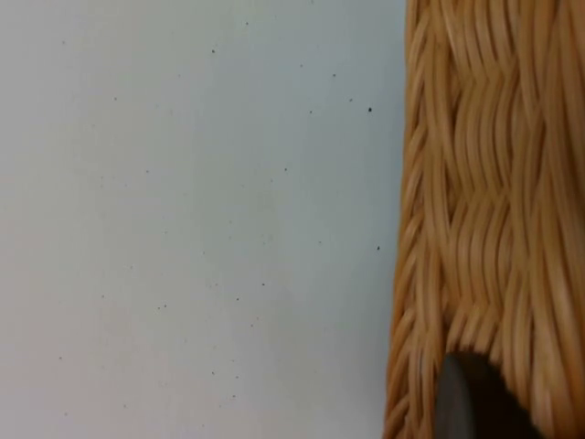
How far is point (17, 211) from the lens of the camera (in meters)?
0.199

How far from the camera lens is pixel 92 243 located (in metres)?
0.214

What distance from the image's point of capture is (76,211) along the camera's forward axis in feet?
0.692

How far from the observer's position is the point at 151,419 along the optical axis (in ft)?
0.726

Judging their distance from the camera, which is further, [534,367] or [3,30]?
[3,30]

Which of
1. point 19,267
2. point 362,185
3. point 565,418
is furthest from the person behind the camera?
point 362,185

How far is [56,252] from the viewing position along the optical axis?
0.207 meters

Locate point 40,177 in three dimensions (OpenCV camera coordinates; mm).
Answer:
(-92, -19, 204)

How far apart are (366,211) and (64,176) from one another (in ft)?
0.459

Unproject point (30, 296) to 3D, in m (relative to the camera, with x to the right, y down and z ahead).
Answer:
(-0.094, 0.024, 0.201)

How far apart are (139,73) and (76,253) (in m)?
0.076

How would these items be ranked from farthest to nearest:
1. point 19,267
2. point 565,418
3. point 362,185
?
1. point 362,185
2. point 19,267
3. point 565,418

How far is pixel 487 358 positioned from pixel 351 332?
0.536 ft

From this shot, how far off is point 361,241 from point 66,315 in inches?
5.41

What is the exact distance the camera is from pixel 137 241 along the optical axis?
0.222m

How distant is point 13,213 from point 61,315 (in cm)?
4.0

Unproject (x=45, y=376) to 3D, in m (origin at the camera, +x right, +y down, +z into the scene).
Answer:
(-0.090, 0.053, 0.202)

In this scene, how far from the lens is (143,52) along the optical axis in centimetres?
22.7

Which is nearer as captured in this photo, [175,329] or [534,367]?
[534,367]

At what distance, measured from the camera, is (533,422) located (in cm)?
8.9

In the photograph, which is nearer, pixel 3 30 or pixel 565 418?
pixel 565 418

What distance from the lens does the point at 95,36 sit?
0.218m

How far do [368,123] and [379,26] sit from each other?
52 mm
